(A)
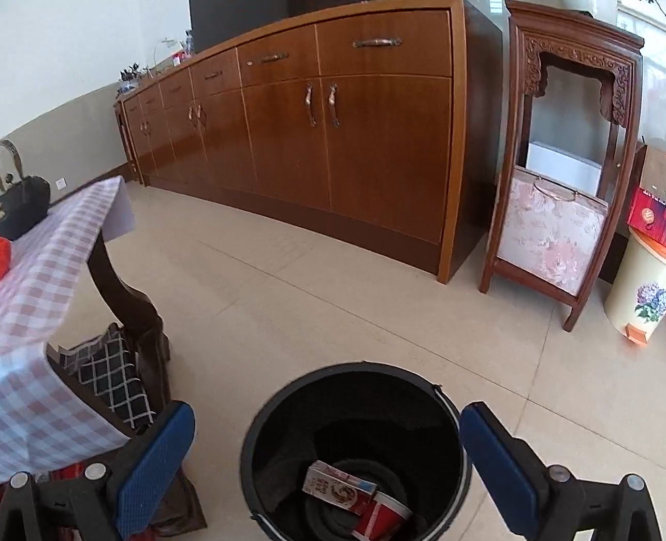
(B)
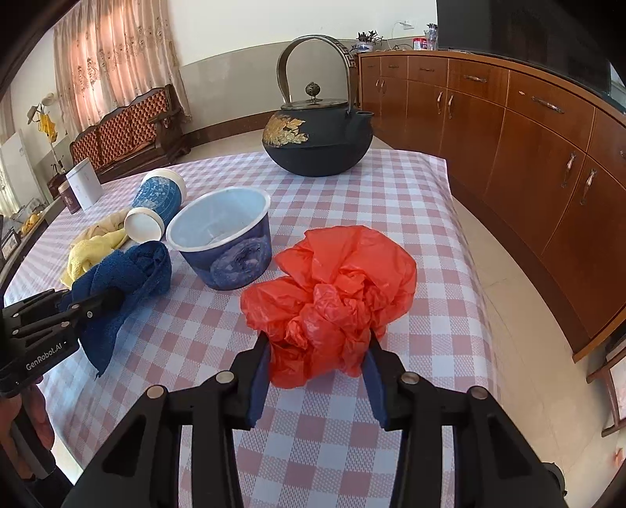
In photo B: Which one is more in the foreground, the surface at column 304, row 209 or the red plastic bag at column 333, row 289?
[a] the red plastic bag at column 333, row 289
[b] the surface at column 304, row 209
[a] the red plastic bag at column 333, row 289

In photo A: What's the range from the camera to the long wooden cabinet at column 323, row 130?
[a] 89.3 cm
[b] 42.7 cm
[a] 89.3 cm

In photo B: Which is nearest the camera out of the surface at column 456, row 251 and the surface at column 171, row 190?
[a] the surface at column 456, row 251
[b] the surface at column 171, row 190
[a] the surface at column 456, row 251

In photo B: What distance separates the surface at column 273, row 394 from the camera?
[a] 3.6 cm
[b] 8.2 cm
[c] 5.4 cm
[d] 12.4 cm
[d] 12.4 cm

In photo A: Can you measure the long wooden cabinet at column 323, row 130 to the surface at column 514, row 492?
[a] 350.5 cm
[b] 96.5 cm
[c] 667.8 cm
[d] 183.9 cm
[b] 96.5 cm

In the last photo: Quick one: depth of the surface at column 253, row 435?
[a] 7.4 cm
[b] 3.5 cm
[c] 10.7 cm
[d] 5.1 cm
[c] 10.7 cm

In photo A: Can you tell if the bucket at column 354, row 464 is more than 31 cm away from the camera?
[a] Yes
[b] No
[a] Yes

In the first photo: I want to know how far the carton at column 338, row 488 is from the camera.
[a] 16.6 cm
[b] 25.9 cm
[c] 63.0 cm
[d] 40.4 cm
[d] 40.4 cm

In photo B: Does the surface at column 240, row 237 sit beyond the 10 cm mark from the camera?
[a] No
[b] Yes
[b] Yes

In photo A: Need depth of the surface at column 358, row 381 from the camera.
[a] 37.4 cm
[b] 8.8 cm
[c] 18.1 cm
[a] 37.4 cm

